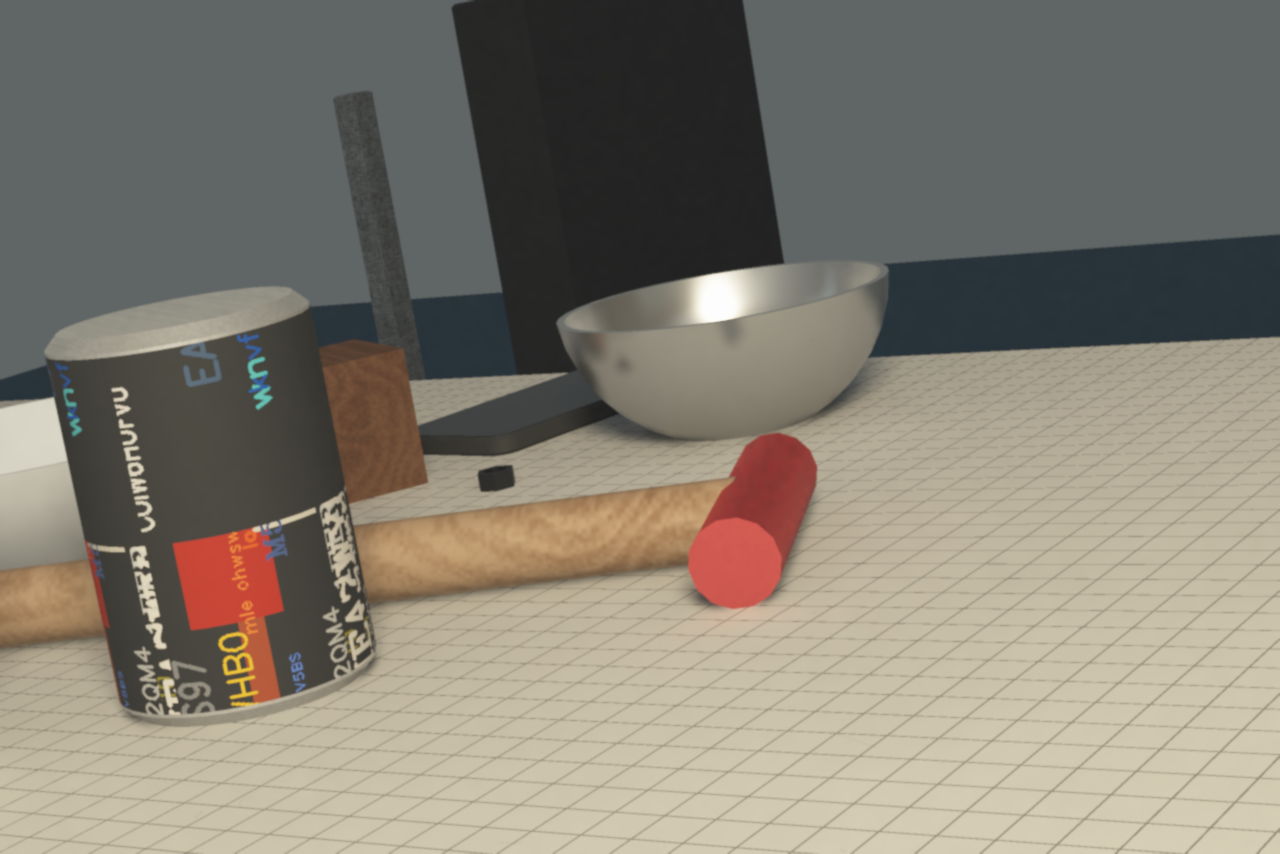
Question: What length does the can have? A rough figure will do.
Answer: 5 inches

Question: how far between the bowl @ column 732, row 355 and the can @ column 213, row 505
A rough figure will do.
Answer: 11 inches

Question: When you look at this photo, can you tell me which of the two, the hammer or the bowl @ column 732, row 355, is positioned farther away from the camera that took it?
Answer: The bowl

Question: Does the can fit in 5.4 inches of space side to side?
Answer: Yes

Question: The nut and the can: which is further from the camera?
Answer: The nut

